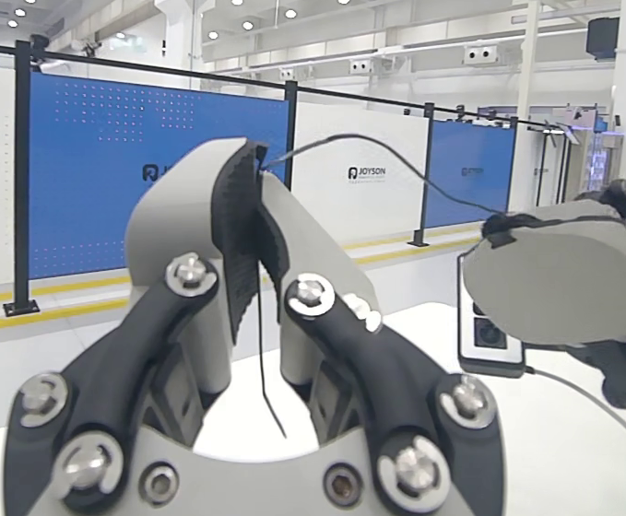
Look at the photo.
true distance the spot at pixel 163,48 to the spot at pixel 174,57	28.5 cm
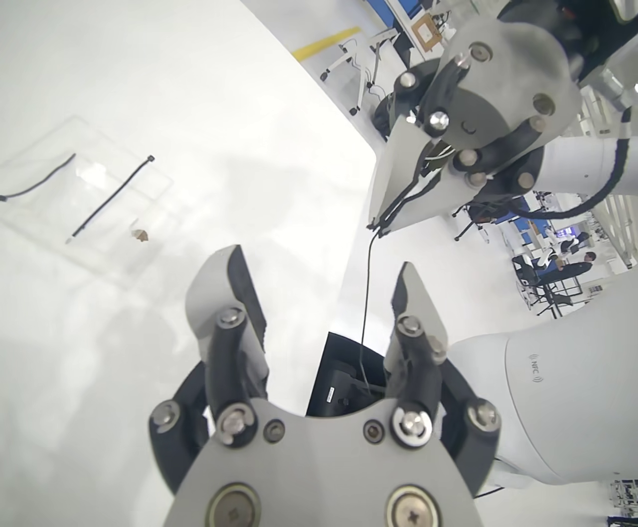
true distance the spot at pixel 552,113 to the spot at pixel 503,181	3.5 cm
